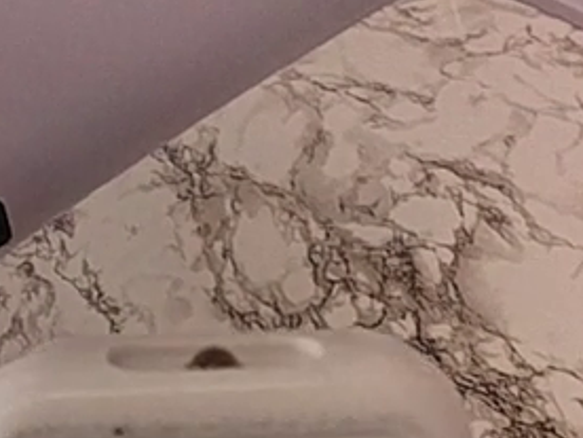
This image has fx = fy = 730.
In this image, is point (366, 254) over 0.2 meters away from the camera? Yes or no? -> Yes.
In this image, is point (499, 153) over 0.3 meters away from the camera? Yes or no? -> Yes.
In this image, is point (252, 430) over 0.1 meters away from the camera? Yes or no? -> No.
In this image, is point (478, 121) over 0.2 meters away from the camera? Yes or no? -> Yes.
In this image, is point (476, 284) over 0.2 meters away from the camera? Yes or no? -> Yes.
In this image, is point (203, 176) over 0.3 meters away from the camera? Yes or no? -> Yes.
